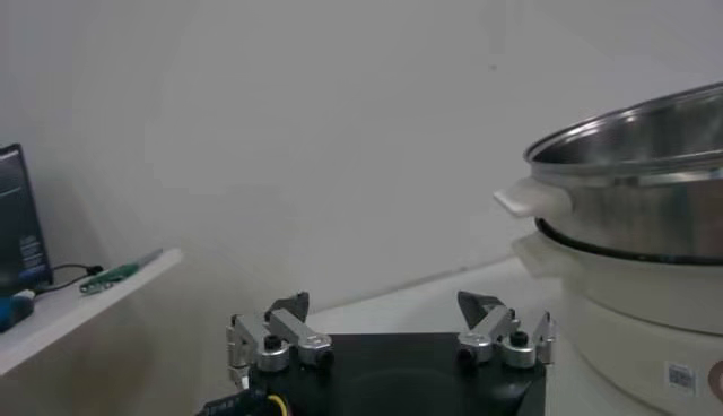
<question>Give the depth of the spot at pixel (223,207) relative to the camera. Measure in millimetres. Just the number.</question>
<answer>691</answer>
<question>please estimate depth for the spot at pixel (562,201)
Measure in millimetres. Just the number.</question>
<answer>302</answer>
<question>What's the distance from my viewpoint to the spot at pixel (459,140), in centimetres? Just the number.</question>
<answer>63.1</answer>
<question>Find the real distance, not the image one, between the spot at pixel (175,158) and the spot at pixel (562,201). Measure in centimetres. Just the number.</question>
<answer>63.6</answer>
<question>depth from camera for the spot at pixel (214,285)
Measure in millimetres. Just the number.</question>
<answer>732</answer>
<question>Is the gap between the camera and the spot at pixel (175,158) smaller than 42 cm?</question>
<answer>nope</answer>
